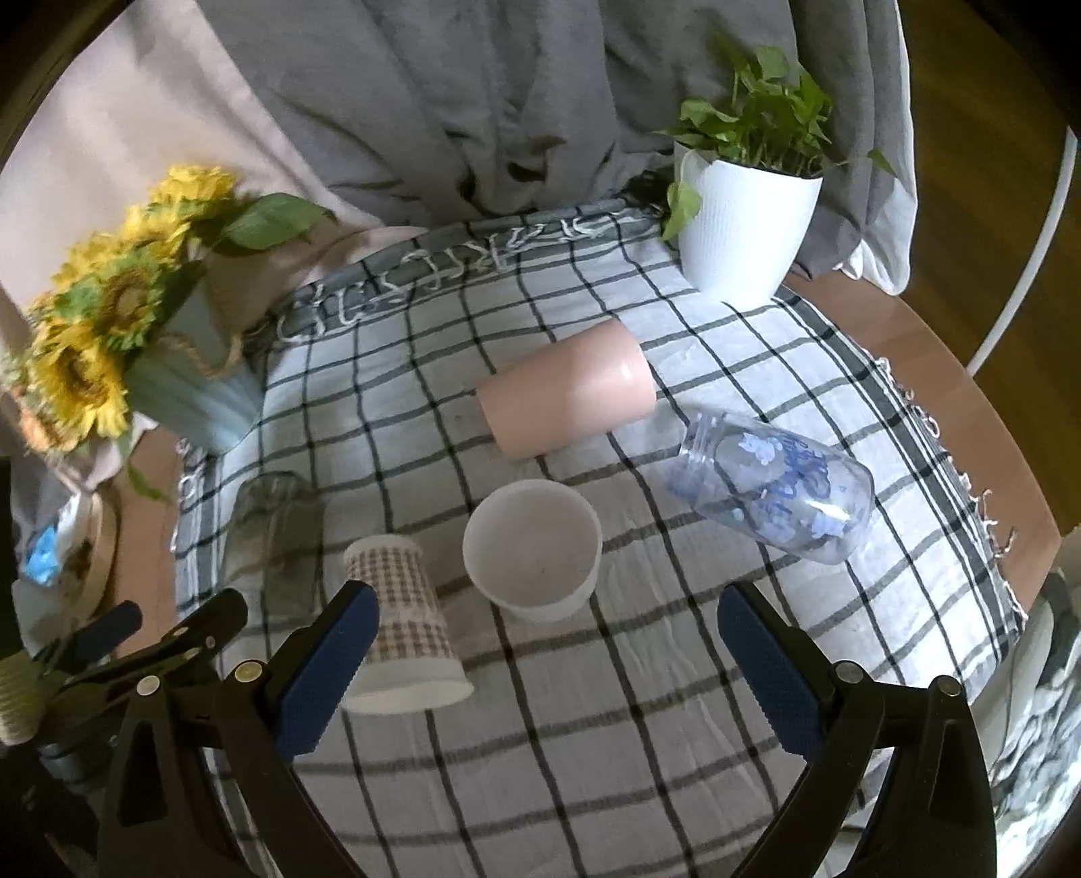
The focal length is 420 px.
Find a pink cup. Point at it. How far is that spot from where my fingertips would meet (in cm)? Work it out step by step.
Where the fingertips would meet: pixel (549, 578), depth ≈ 12.9 cm
Pink cup: pixel (583, 385), depth ≈ 25.2 cm
Forward = object depth - fingertip depth = 25.2 - 12.9 = 12.3 cm
Right of the fingertips ≈ 2.2 cm
Down from the fingertips ≈ -8.4 cm
Straight-line distance = sqrt(forward^2 + right^2 + down^2) = sqrt(12.3^2 + 2.2^2 + (-8.4)^2) = 15.1 cm
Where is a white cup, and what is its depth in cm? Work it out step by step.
Location: (531, 547)
Edges: (521, 617), (542, 479)
Size in pixels = sqrt((542 - 521)^2 + (617 - 479)^2) = 140 px
Real size ≈ 7.0 cm
Distance = focal length * real size / size in pixels = 420 * 7.0 / 140 = 21.0 cm
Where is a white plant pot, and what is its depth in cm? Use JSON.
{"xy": [737, 251], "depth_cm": 30.8}
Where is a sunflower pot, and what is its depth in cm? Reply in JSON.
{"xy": [193, 379], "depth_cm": 25.8}
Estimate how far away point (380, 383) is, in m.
0.352
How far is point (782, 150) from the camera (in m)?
0.248
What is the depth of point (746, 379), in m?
0.313
